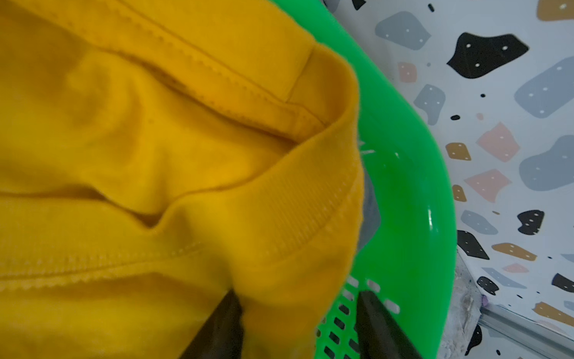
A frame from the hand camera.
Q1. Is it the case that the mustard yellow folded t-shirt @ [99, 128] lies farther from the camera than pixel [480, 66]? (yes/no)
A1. no

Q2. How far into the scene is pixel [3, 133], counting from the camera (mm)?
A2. 70 mm

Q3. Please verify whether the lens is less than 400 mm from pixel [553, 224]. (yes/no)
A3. yes

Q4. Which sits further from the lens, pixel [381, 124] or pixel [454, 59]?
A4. pixel [454, 59]

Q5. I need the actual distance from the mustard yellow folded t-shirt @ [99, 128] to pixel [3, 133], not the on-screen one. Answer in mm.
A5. 20 mm

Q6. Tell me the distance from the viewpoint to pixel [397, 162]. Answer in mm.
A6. 111 mm

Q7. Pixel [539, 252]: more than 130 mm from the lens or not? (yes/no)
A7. yes

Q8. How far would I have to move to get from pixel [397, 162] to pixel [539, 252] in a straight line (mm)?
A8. 266 mm

